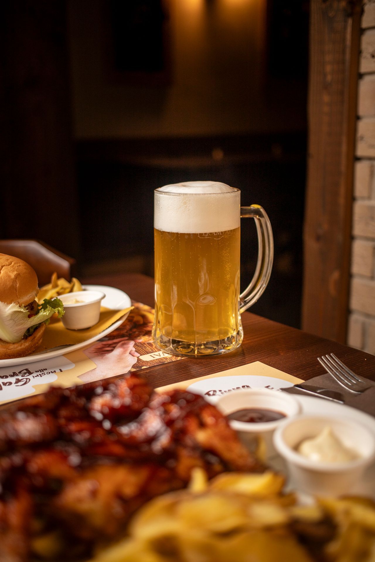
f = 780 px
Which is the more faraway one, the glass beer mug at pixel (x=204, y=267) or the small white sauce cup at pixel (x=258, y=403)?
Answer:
glass beer mug
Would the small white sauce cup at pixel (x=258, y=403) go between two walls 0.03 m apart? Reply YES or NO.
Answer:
NO
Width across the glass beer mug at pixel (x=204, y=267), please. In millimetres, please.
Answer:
117
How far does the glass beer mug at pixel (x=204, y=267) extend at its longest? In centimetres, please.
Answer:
17.8
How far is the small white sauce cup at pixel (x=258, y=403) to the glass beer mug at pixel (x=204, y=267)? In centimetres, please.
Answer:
19.5
